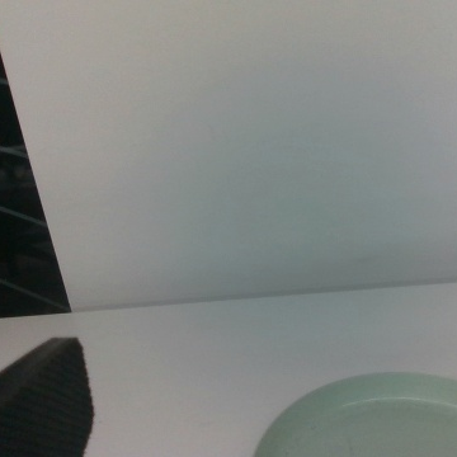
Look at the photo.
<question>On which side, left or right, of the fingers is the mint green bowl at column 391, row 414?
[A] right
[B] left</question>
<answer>A</answer>
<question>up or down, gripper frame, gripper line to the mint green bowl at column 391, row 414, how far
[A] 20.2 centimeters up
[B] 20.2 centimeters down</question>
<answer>B</answer>
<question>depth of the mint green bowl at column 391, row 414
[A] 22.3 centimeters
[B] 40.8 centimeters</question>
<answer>B</answer>
